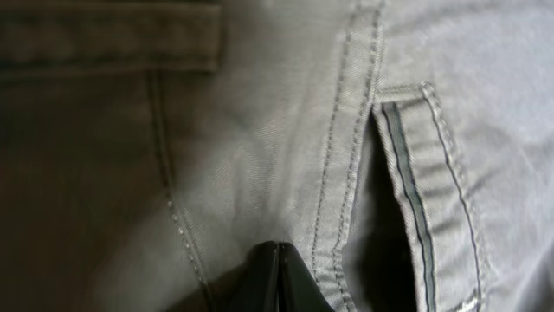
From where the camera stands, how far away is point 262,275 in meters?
0.070

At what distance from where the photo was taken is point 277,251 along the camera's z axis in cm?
8.7

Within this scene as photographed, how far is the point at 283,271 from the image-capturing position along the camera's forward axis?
73 millimetres
